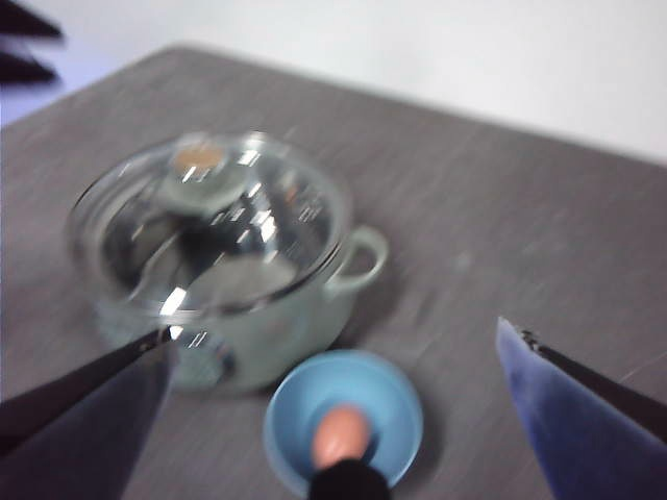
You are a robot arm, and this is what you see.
To lose sight of the steamer at (224,271) as quickly as possible by panning, which way should the camera go, right or left? right
If someone wants the gripper to back off from the steamer at (224,271), which way, right or left, should they move it in the camera's view? right
